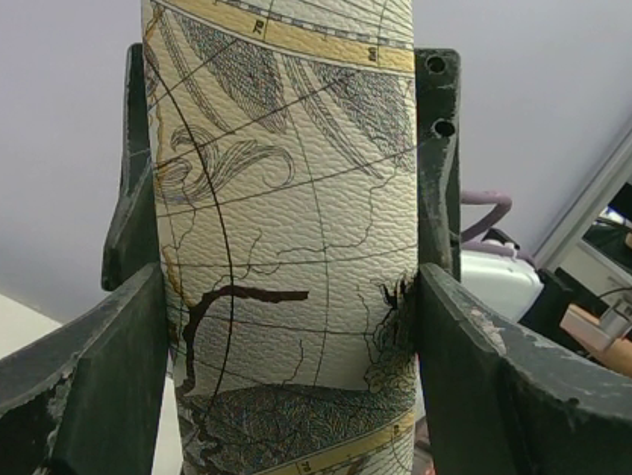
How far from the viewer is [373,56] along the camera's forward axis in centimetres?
12.3

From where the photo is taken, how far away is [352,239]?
0.129m

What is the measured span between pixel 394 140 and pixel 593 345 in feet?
3.171

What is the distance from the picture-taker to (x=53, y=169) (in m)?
0.738

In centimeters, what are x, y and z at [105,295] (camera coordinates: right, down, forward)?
(-29.0, 7.9, 81.2)

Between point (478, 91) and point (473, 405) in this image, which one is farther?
point (478, 91)

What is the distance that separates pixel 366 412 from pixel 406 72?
0.078 metres

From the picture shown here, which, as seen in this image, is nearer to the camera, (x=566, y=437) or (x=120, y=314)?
(x=566, y=437)

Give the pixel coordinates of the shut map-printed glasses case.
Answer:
(285, 172)

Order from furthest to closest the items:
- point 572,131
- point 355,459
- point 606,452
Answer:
point 572,131
point 355,459
point 606,452

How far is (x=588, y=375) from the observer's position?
0.082 m

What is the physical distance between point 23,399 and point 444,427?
0.226 ft

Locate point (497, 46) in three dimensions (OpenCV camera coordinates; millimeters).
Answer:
(219, -230, 703)

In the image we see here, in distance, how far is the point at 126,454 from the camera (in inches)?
3.78

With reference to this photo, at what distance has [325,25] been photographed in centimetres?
11.9

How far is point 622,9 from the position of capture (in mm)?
691

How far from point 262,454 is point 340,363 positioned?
0.097ft

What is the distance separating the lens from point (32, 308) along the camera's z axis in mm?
800
